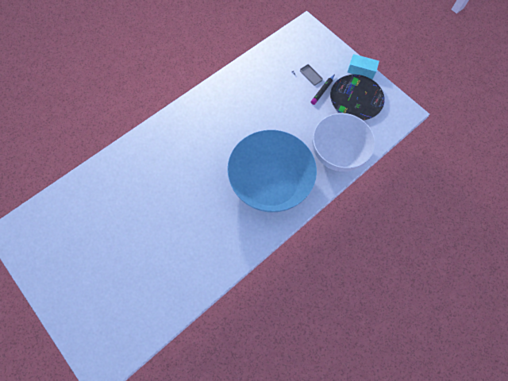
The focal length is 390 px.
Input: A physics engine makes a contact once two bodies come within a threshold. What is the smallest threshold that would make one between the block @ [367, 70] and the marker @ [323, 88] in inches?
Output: 1.9
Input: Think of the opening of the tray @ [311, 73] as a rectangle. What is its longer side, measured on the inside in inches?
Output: 3.0
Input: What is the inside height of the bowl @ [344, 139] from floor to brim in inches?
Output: 3.1
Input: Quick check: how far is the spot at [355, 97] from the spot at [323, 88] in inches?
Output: 4.4
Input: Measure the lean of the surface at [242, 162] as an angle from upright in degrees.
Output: 39
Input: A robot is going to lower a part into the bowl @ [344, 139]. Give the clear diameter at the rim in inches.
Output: 7.0
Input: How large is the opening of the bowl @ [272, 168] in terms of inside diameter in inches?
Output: 9.9
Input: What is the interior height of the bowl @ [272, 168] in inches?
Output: 3.1
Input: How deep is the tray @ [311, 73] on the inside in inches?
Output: 0.3
